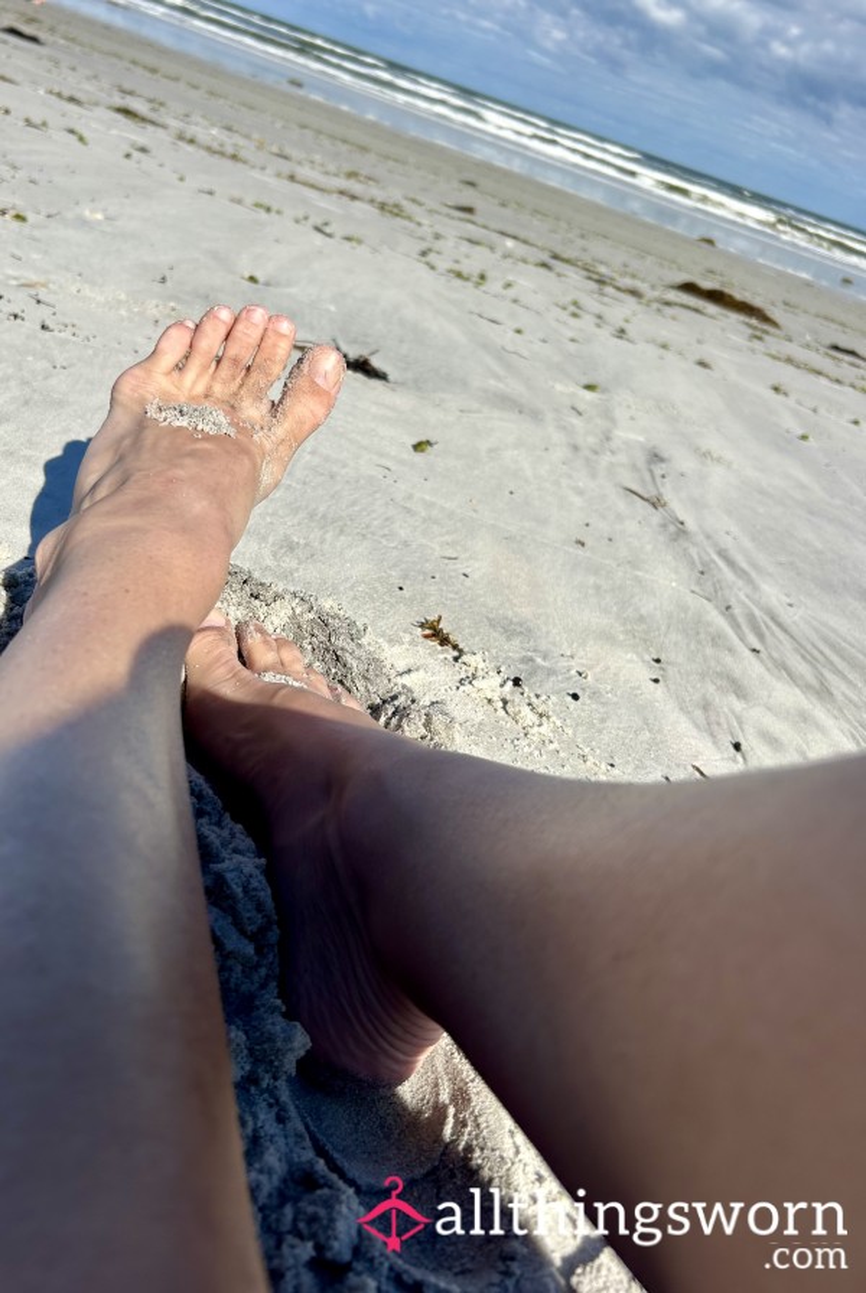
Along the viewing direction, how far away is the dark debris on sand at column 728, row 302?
4.31 m
